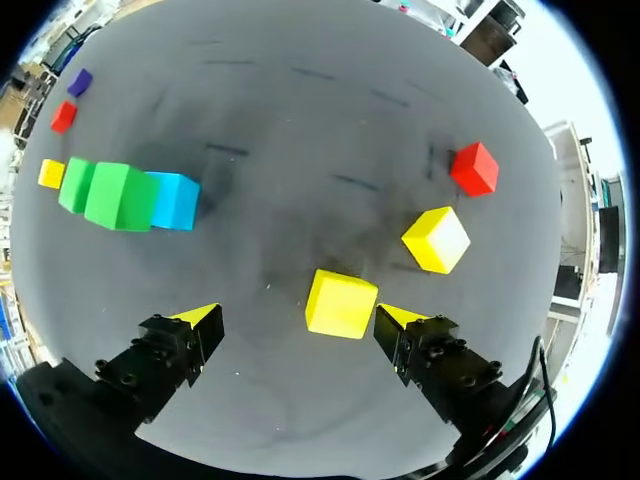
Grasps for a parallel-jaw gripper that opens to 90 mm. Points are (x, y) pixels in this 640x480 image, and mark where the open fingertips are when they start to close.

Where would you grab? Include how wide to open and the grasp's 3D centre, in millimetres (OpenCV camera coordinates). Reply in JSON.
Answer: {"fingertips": [[273, 270], [387, 318]], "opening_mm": 81, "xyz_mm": [18, 40, 122]}

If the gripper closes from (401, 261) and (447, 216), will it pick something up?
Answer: Yes

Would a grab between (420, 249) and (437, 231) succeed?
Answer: No

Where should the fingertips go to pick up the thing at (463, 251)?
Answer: [[393, 283], [462, 218]]

